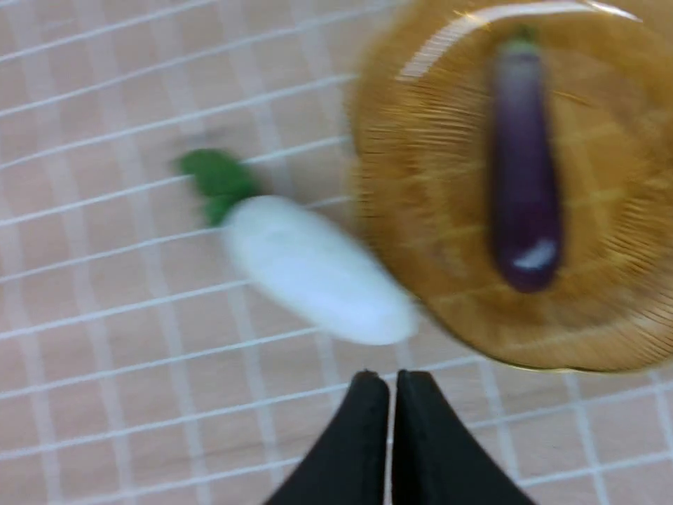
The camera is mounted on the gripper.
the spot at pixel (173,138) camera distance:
41.7 cm
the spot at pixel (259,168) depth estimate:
40.6 cm
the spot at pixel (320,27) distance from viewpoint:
40.6 cm
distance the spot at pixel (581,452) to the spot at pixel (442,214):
16.0 cm
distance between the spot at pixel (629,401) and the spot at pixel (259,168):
26.3 cm
